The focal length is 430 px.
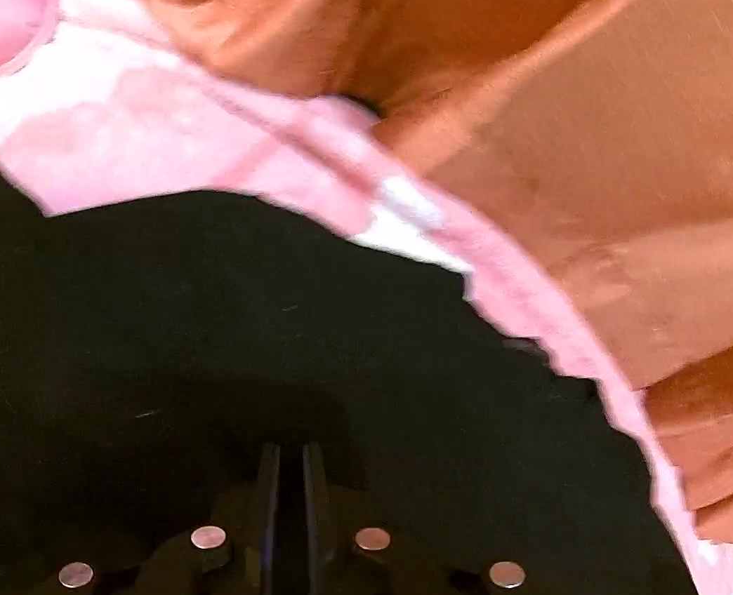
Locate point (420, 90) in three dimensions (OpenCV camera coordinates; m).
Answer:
(0.043, -0.145, 0.280)

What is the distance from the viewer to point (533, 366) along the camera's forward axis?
256 mm

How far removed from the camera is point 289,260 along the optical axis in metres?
0.18

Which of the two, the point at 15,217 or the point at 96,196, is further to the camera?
the point at 96,196

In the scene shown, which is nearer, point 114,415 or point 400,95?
point 114,415

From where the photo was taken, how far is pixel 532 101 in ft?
0.62

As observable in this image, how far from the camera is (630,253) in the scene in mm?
262

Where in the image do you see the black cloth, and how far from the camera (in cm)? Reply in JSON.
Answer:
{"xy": [81, 335], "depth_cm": 11.0}

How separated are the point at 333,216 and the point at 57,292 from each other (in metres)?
0.14

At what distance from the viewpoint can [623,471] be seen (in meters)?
0.27

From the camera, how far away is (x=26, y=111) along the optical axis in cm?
13.7

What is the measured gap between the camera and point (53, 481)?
0.09m

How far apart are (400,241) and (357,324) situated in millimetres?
74

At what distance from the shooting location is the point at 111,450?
101mm

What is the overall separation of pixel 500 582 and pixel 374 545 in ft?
0.09

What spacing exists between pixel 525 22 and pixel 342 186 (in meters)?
0.16

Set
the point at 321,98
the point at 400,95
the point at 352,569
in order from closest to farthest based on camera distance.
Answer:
1. the point at 352,569
2. the point at 321,98
3. the point at 400,95

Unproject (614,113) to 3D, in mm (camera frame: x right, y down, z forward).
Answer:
(129, -95, 179)
